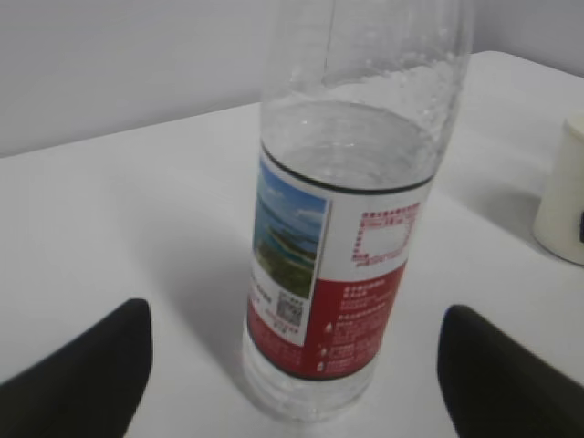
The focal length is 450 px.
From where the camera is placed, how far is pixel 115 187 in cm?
33.0

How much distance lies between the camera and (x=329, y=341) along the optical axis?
0.645ft

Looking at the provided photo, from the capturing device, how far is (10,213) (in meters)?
0.285

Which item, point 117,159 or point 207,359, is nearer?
point 207,359

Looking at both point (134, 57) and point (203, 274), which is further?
point (134, 57)

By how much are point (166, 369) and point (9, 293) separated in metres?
0.096

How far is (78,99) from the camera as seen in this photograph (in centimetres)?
39.5

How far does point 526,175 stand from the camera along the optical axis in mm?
482

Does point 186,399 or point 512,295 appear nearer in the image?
point 186,399

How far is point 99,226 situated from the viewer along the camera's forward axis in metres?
0.293

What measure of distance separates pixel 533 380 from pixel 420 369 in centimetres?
17.7

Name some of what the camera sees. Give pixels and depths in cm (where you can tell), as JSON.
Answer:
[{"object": "bottle", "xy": [347, 275]}, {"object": "cup", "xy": [561, 195], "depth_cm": 35.5}]

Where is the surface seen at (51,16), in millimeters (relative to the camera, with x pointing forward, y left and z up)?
(347, 187, 146)

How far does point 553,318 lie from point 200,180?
27.7 cm

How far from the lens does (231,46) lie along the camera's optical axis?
1.557 ft

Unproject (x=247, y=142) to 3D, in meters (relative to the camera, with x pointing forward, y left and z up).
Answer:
(0.427, 0.045, 0.061)

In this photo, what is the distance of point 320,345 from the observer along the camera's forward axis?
198 millimetres

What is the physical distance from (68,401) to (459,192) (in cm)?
39.9
